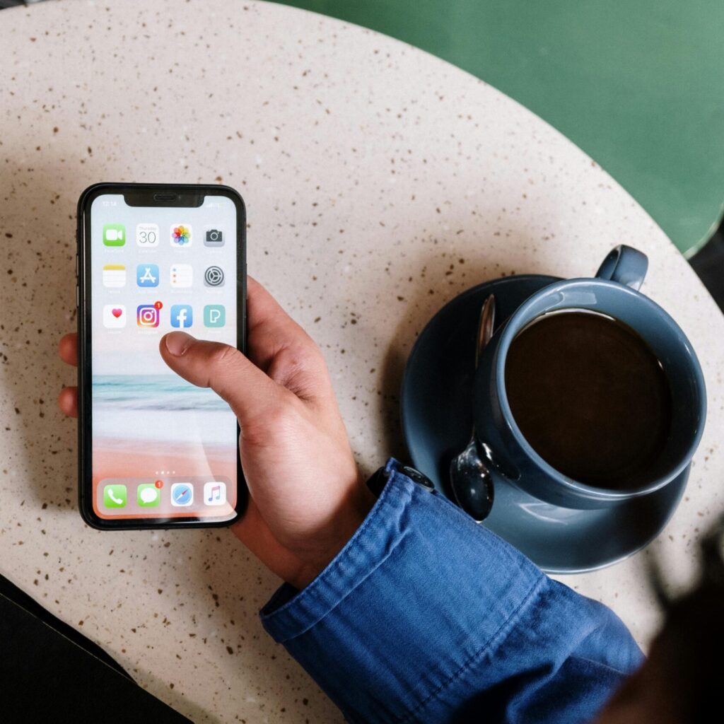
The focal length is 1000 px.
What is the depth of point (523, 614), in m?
0.422
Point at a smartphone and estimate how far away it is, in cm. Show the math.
Pixel: (128, 371)
Opposite edges: (154, 524), (160, 186)
Span in pixels = sqrt((160 - 154)**2 + (524 - 186)**2) = 338 px
True span ~ 15.5 cm
Distance from the camera = focal length * true span / span in pixels = 1000 * 15.5 / 338 = 45.9 cm
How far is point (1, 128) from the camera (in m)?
0.467
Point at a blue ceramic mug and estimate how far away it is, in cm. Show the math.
Pixel: (640, 321)
Opposite edges: (515, 483), (647, 260)
Span in pixels = sqrt((647 - 515)**2 + (483 - 260)**2) = 259 px
True span ~ 11.1 cm
Distance from the camera = focal length * true span / span in pixels = 1000 * 11.1 / 259 = 42.9 cm
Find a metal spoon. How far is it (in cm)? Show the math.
Pixel: (470, 459)
Opposite edges: (470, 515), (491, 294)
Span in pixels = sqrt((491 - 470)**2 + (515 - 294)**2) = 222 px
True span ~ 10.1 cm
Distance from the camera = focal length * true span / span in pixels = 1000 * 10.1 / 222 = 45.5 cm
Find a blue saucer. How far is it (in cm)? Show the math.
Pixel: (511, 505)
Opposite edges: (420, 335), (609, 563)
Span in pixels = sqrt((609 - 420)**2 + (563 - 335)**2) = 296 px
True span ~ 13.7 cm
Distance from the camera = focal length * true span / span in pixels = 1000 * 13.7 / 296 = 46.3 cm
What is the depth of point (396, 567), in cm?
42.0
